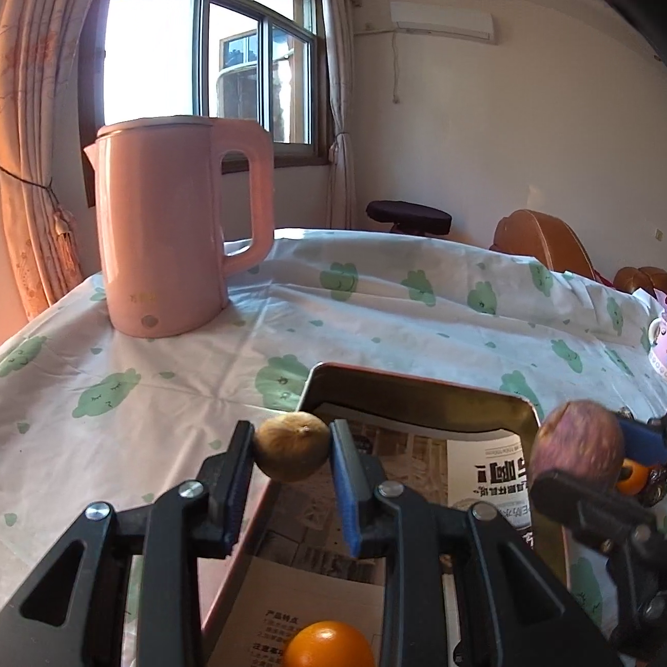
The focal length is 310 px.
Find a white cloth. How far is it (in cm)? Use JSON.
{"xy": [79, 413], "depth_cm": 20.9}
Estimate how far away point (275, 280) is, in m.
0.369
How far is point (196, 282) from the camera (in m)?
0.295
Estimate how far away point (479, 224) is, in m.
1.955
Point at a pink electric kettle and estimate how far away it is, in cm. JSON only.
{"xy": [164, 265], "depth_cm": 26.9}
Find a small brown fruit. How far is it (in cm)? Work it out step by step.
Position in the image: (293, 440)
Edge pixels: (254, 447), (329, 447)
Span in the image = 329 − 254 = 75 px
Real span ≈ 2.6 cm
Depth = focal length × real span ÷ span in the image = 310 × 2.6 ÷ 75 = 10.7 cm
